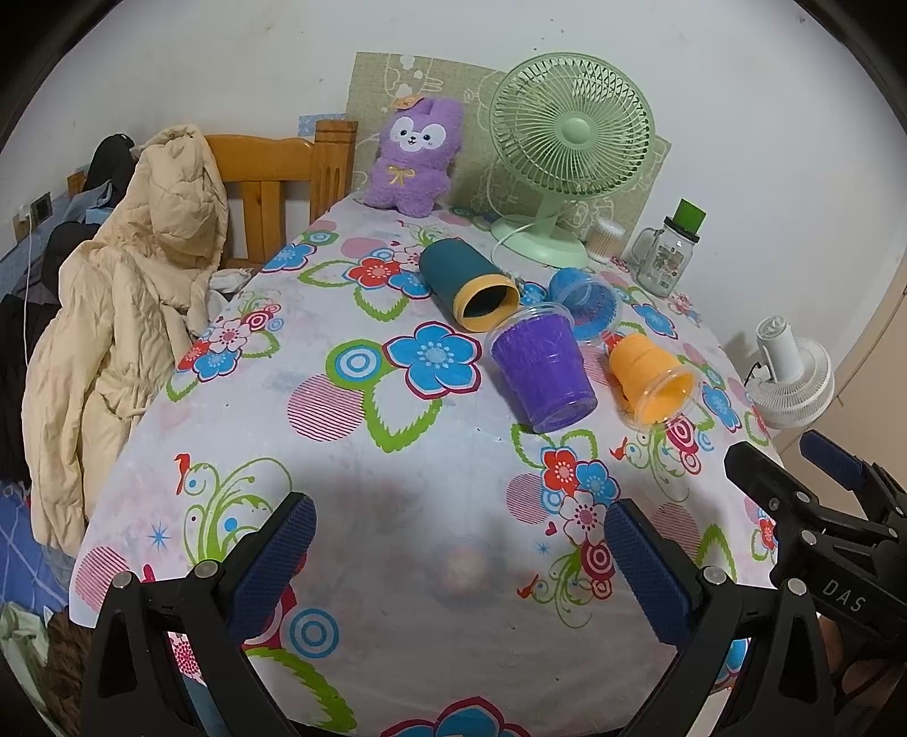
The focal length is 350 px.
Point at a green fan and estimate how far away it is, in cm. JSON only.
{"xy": [571, 126], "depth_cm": 30.9}
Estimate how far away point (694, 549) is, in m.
0.218
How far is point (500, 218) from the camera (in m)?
0.547
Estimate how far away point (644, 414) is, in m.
0.299
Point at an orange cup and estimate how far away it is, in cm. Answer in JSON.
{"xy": [656, 385], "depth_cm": 26.0}
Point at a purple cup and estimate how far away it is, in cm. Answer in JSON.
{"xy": [533, 346], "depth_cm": 23.4}
